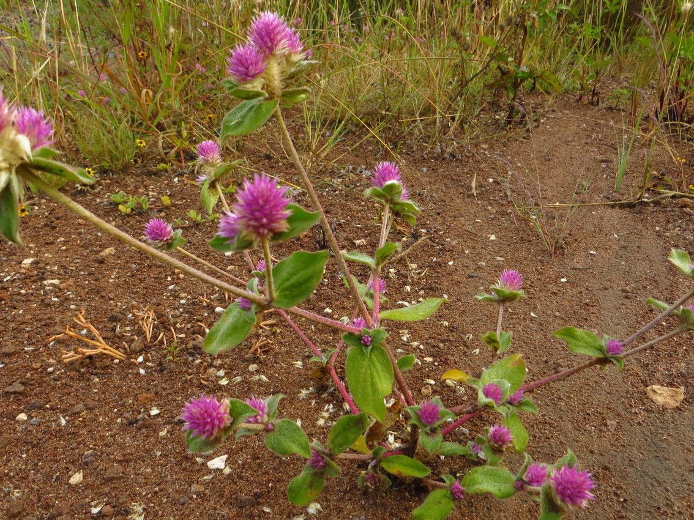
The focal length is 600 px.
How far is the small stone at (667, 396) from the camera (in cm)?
36.7
